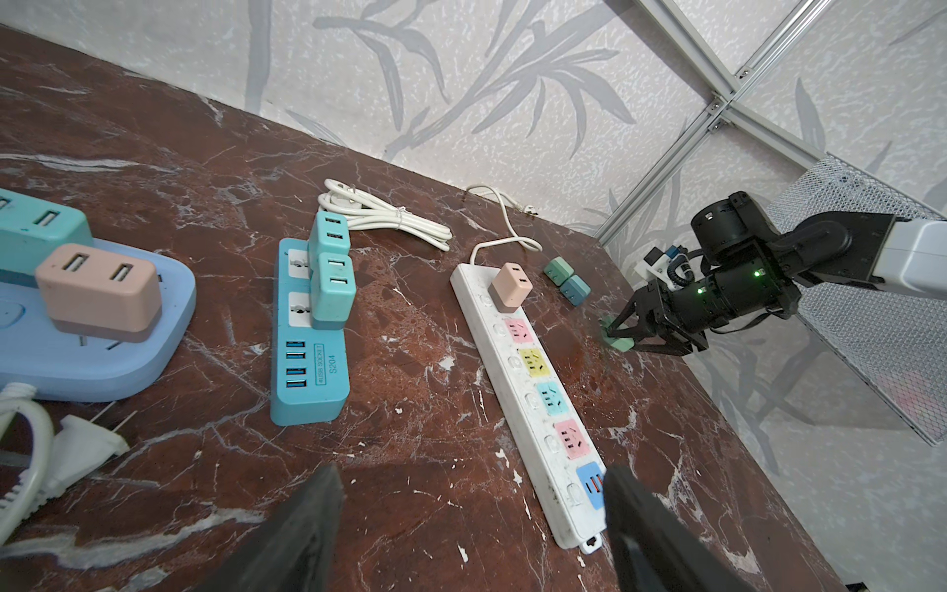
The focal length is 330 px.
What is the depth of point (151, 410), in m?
0.21
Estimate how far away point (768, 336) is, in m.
0.62
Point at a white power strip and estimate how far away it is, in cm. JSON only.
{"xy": [554, 442], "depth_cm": 32.0}
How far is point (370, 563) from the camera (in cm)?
21.9
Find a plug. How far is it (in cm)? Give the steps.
Pixel: (100, 290)
Opposite edges: (91, 336), (104, 250)
Size in the image = sqrt((104 - 91)**2 + (336 - 250)**2) = 87 px
Physical size ~ 4.8 cm
Distance from the camera = focal length * physical size / size in the image = 330 * 4.8 / 87 = 18.2 cm
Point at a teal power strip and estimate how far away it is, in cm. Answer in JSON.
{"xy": [310, 362], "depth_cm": 25.3}
